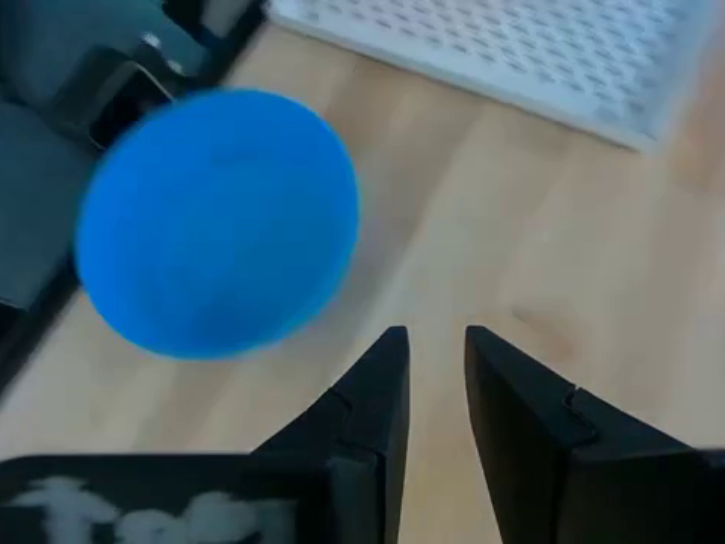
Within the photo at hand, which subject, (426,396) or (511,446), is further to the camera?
(426,396)

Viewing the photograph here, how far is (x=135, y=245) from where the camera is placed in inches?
9.23

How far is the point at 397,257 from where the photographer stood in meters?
0.23

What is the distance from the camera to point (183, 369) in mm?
236

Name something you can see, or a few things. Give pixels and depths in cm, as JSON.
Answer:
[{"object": "blue bowl", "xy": [216, 222], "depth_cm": 25.2}]

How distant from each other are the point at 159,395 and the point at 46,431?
0.182 feet

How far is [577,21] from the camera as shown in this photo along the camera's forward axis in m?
0.26

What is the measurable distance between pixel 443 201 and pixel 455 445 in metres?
0.11

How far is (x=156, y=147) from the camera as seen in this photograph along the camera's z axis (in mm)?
229

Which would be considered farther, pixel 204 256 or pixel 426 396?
pixel 204 256

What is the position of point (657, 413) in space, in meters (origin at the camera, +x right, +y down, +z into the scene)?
(0.122, 0.059, 0.194)

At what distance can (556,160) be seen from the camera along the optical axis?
235mm

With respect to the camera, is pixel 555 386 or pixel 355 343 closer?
pixel 555 386

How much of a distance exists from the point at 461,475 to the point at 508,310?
73mm

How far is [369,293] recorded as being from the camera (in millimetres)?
231

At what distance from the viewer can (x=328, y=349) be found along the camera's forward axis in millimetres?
227

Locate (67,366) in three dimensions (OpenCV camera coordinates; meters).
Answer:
(-0.141, 0.045, 0.246)
